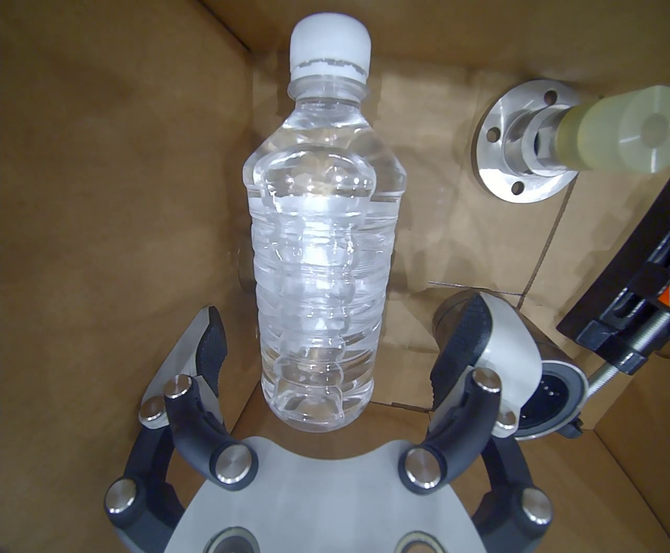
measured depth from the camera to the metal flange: 111 millimeters.
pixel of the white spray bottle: Not found.
